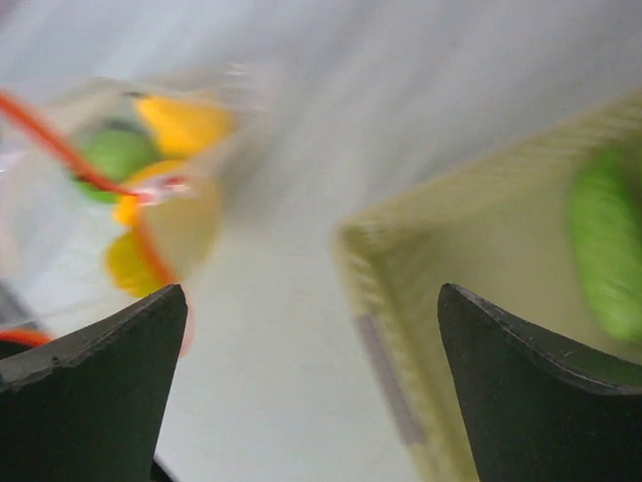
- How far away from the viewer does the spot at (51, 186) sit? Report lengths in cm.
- ~47 cm
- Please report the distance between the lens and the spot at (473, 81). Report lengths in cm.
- ~38 cm
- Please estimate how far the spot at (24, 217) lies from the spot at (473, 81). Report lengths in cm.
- ~49 cm
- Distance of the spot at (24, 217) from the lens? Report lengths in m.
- ~0.47 m
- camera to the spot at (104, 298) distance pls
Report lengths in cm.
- ~43 cm
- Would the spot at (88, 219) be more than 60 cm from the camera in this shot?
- no
